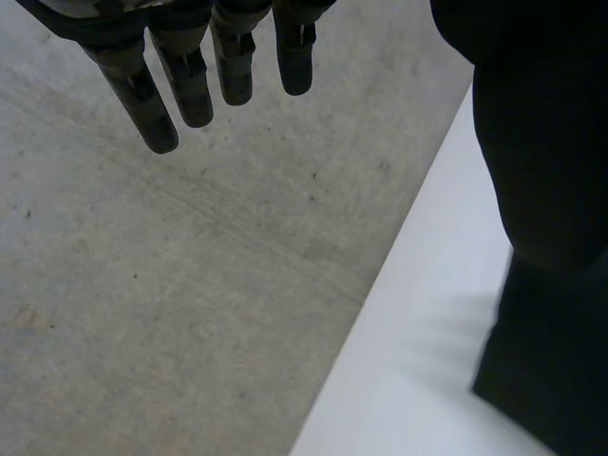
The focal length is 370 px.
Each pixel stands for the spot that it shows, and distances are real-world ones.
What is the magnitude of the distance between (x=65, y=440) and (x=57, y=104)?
1.554 ft

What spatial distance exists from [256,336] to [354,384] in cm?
17.0

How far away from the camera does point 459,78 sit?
693 mm

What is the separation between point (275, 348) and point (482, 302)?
33.7 centimetres

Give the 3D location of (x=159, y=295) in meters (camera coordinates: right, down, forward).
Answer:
(-0.210, 0.093, 0.536)

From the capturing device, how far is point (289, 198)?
1.954ft

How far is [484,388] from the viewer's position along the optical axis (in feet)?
0.803

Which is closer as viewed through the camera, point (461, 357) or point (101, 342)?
point (461, 357)

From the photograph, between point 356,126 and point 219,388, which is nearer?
point 219,388

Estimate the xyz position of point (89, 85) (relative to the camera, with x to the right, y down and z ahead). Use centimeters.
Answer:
(-33.0, -22.4, 56.7)

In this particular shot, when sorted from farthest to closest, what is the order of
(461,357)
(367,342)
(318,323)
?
(318,323), (367,342), (461,357)

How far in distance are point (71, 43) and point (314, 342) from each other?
59.6 centimetres

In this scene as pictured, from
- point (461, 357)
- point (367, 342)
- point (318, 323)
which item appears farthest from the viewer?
point (318, 323)

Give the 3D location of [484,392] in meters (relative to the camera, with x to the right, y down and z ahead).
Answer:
(0.118, 0.107, 0.244)

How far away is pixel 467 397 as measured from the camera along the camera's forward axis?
0.841ft

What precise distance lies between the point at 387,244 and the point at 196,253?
0.992 ft

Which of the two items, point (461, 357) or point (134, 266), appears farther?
point (134, 266)

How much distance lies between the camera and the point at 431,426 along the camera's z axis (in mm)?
275

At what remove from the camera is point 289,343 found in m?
0.559

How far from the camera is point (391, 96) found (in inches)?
25.99

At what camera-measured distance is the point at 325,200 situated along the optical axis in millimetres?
606

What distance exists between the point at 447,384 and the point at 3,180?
2.021 feet

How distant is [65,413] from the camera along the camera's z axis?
1.607 feet
